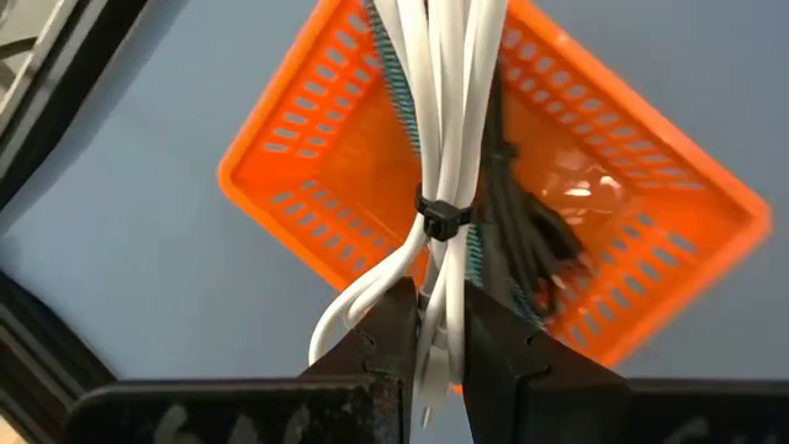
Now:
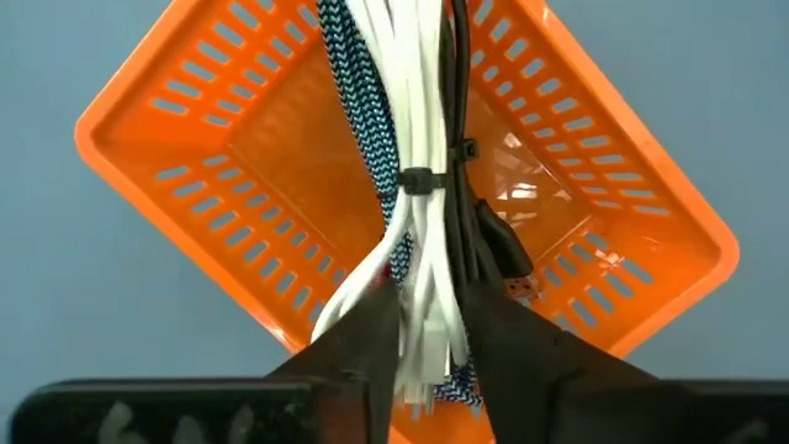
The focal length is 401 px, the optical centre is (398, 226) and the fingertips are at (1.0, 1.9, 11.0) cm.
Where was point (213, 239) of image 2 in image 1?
[316, 245]
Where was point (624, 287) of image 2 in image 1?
[667, 256]
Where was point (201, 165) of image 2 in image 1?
[300, 190]
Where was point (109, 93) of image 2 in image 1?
[239, 143]
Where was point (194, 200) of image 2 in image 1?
[298, 216]
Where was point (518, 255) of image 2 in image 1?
[568, 239]
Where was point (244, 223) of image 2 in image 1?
[337, 232]
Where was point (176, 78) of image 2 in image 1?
[281, 126]
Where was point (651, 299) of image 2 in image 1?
[690, 263]
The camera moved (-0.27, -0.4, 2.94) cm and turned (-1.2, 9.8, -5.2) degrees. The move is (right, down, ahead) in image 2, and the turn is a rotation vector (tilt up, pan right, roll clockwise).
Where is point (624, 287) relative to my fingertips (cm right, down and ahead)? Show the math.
Match in image 1: (667, 256)
Lens distortion: small
Without the rotation = (667, 256) rotated by (1.2, -9.8, 5.2) degrees = (574, 264)
Shift in x = 574 - 624 = -50 px
Pixels from centre = 574 - 398 = 176 px
Depth = (focal length * move right - pixels from centre * move ahead) / shift = (401 * (-0.27) - 176 * 2.94) / (-50) = (-108.27 - 517.44) / (-50) = -625.71 / (-50) = 12.5 cm
Right of the camera = (x - centre x) * depth / focal length = (624 - 398) * 12.5 / 401 = 7.0 cm
Down from the camera = (y - centre y) * depth / focal length = (287 - 226) * 12.5 / 401 = 1.9 cm
Offset = (right, down, depth) - fingertips = (7.0, 1.9, 12.5) - (1.0, 1.9, 11.0) = (6.0, 0.0, 1.5) cm
Would the fingertips close on that exact spot? no
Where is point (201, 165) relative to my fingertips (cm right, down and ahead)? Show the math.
Match in image 1: (300, 190)
Lens distortion: small
Without the rotation = (300, 190) rotated by (1.2, -9.8, 5.2) degrees = (228, 167)
Shift in x = 228 - 201 = 27 px
Pixels from centre = 228 - 398 = -170 px
Depth = (focal length * move right - pixels from centre * move ahead) / shift = (401 * (-0.27) - (-170) * 2.94) / 27 = (-108.27 - (-499.8)) / 27 = 391.53 / 27 = 14.5 cm
Right of the camera = (x - centre x) * depth / focal length = (201 - 398) * 14.5 / 401 = -7.1 cm
Down from the camera = (y - centre y) * depth / focal length = (165 - 226) * 14.5 / 401 = -2.2 cm
Offset = (right, down, depth) - fingertips = (-7.1, -2.2, 14.5) - (1.0, 1.9, 11.0) = (-8.1, -4.1, 3.5) cm
Would the fingertips close on that exact spot? no
